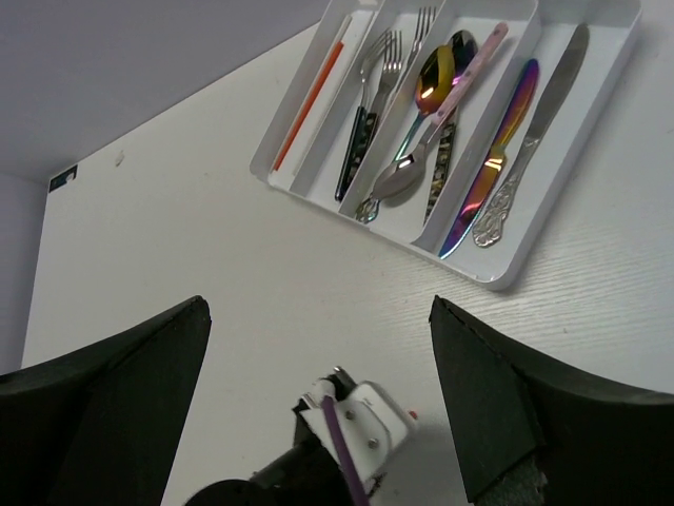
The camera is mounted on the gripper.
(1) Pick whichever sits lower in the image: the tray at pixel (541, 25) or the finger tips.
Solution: the finger tips
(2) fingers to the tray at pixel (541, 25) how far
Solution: 16.1in
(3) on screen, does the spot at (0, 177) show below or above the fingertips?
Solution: above
